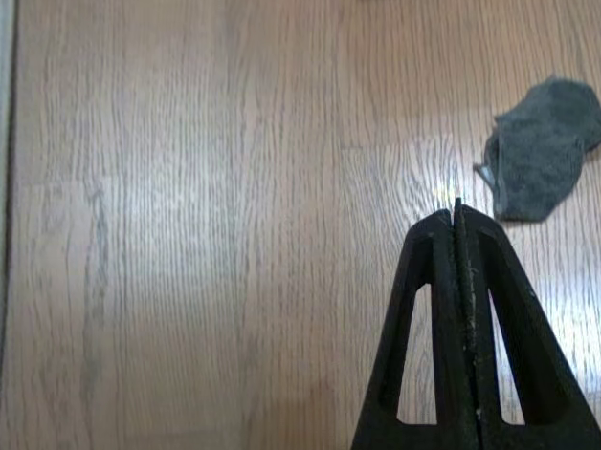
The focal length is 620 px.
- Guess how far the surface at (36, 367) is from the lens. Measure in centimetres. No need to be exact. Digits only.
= 73
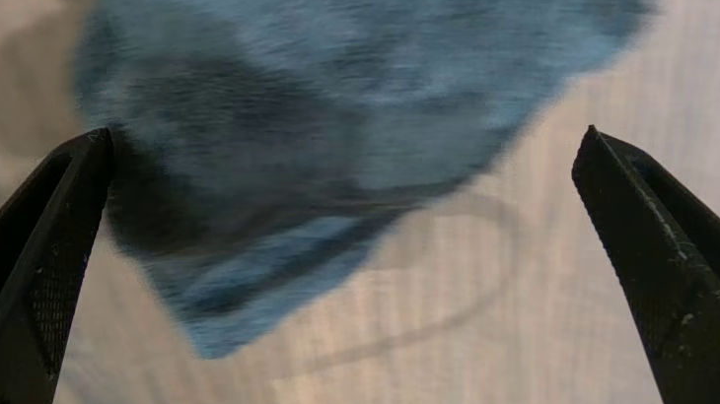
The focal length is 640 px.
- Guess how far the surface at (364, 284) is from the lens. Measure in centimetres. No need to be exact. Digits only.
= 23
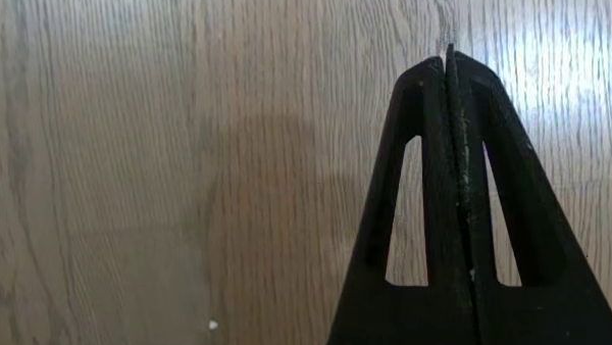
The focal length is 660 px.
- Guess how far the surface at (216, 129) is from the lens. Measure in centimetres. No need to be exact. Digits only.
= 62
